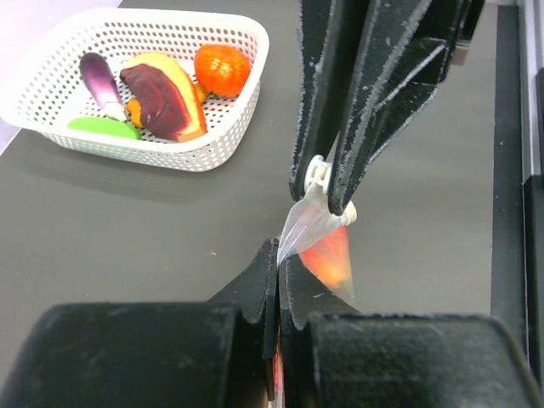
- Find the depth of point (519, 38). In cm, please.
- 50.9 cm.
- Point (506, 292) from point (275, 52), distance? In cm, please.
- 46.8 cm.
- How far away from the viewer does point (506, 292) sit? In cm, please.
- 34.2 cm.
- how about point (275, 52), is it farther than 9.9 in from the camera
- Yes.
